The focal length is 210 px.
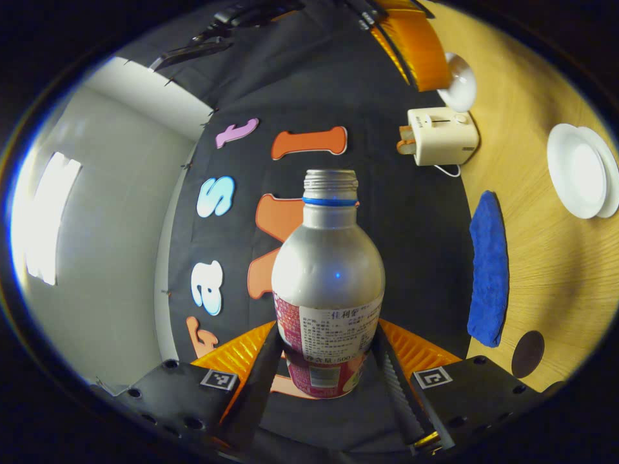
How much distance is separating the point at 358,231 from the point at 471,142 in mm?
441

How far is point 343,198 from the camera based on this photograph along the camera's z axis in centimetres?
9.1

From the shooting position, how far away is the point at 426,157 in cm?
41.8

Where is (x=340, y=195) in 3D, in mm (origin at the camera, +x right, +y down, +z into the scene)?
(14, -19, 91)

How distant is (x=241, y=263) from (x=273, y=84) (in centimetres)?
87.8

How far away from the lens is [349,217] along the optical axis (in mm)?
95

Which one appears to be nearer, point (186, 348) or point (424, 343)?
point (424, 343)

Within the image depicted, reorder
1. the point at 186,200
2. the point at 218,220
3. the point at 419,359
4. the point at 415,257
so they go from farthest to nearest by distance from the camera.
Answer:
the point at 186,200 → the point at 218,220 → the point at 415,257 → the point at 419,359

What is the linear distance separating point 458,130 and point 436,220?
28.0 cm

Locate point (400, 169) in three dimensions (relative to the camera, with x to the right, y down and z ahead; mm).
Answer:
(271, -215, 553)

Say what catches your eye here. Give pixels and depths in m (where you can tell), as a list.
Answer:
- table (554, 270)
- bottle (327, 283): 0.085 m

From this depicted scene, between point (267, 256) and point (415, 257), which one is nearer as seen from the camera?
point (415, 257)

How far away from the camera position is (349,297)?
85mm

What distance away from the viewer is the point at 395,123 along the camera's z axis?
1.703ft

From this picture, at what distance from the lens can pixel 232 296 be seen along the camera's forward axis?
2.158 ft

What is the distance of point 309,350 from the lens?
0.10 meters

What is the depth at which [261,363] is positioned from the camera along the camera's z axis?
0.269ft

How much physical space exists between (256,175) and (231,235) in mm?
275
